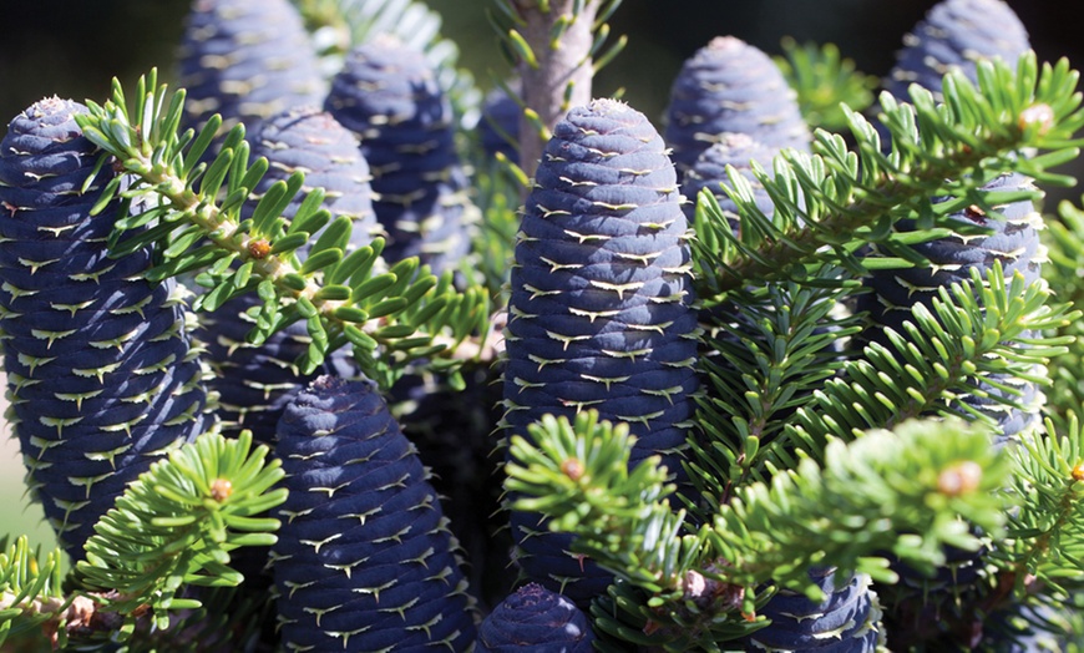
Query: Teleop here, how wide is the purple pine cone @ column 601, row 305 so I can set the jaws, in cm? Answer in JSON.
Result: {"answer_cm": 2.3}
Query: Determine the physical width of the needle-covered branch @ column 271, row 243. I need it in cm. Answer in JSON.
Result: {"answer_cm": 2.0}
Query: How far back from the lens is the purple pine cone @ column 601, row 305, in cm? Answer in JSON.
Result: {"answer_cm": 21.0}
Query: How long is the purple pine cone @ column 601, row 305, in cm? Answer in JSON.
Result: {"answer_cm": 6.2}
